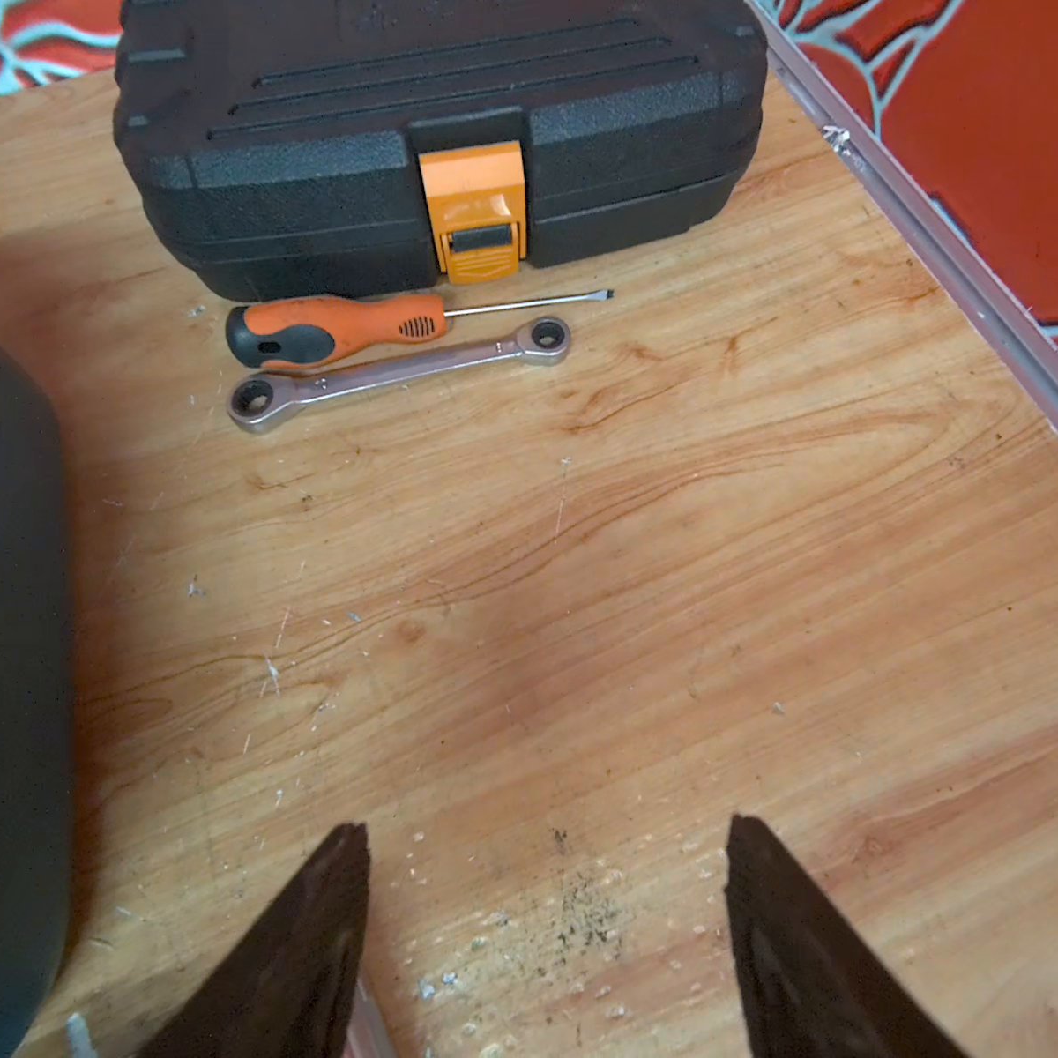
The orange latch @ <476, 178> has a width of 3.6 centimetres.
